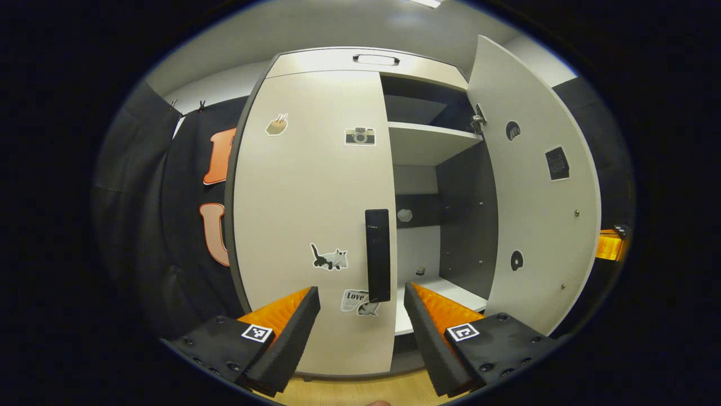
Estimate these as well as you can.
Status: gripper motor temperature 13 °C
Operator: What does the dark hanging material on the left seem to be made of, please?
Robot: It appears to be made of fabric.
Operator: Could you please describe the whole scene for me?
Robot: A wide-angle view shows a pale cabinet with its left door closed and its right door swung open, revealing shelves inside. The doors carry several stickers, and dark fabric hangs in the background. Two dark gripper fingers with orange parts and square markers reach in from the bottom.
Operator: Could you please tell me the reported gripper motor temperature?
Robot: The reported gripper motor temperature is 13 °C.
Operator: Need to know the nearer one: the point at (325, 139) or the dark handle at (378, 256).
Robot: the dark handle at (378, 256)
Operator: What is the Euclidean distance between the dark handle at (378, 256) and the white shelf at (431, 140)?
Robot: about 33.6cm
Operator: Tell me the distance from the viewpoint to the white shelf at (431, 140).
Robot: about 38.5cm
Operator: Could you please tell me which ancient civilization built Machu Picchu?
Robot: The Inca civilization.
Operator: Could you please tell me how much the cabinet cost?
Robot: Sorry, the photo can't show that.
